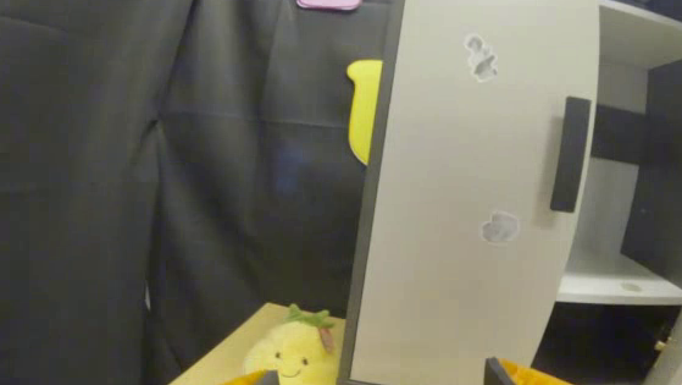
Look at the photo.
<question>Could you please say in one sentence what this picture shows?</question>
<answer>A light-coloured cabinet door stands open in front of dark fabric, with a smiling yellow plush toy near the bottom.</answer>
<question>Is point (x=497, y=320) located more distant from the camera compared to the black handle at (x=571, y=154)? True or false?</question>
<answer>True.</answer>
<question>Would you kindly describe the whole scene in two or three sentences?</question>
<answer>An open pale door with two worn-looking grey patches fills much of the view, and white shelving is visible to its right. Behind it hangs black fabric, with a yellow shape and part of a pink object in front of it. A yellow plush toy with a smiling face and a green top sits on a light tan surface below, and orange pieces show at the bottom edge.</answer>
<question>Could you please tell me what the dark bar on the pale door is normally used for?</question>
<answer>Opening and closing the door.</answer>
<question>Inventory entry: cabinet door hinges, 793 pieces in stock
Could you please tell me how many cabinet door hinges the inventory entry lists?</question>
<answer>793 pieces</answer>
